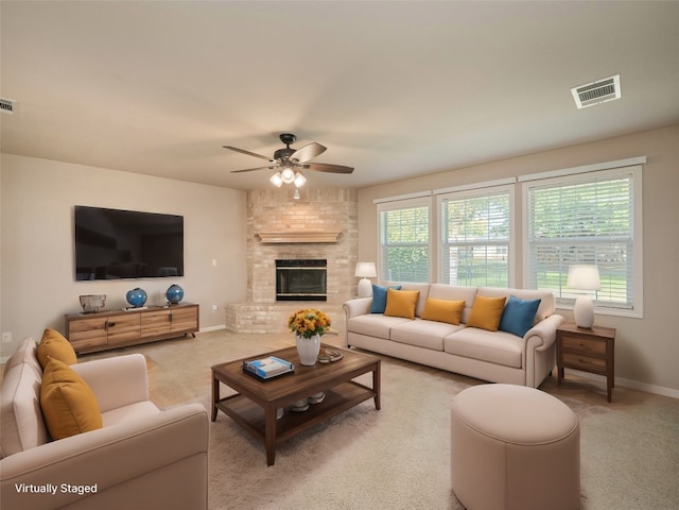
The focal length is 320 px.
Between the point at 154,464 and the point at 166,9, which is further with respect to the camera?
the point at 166,9

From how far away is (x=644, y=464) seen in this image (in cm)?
205

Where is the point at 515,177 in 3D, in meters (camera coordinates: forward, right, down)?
(4.10, 2.24, -0.98)

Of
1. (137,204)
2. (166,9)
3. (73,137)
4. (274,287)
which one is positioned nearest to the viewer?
(166,9)

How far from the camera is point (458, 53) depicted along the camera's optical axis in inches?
78.9

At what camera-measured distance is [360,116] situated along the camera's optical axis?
289cm

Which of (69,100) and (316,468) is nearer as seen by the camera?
(316,468)

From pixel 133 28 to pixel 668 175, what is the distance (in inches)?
179

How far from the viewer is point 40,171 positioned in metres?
4.17

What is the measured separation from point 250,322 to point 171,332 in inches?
48.7

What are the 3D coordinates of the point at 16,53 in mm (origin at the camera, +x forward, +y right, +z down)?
(1978, -1984, -1235)

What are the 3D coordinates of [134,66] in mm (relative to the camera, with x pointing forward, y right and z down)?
(2119, -1351, -1239)

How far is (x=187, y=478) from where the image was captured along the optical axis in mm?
1453

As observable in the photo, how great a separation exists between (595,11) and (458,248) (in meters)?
3.35

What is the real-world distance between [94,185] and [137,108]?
257cm

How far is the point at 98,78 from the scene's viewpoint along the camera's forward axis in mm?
2252

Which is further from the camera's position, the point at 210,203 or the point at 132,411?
the point at 210,203

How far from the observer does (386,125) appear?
10.2 feet

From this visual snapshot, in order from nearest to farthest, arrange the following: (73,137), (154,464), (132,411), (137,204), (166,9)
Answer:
1. (154,464)
2. (166,9)
3. (132,411)
4. (73,137)
5. (137,204)

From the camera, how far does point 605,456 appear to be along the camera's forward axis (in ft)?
7.00

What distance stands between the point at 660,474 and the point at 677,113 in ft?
9.59

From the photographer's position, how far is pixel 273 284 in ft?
20.2

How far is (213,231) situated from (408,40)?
487 cm
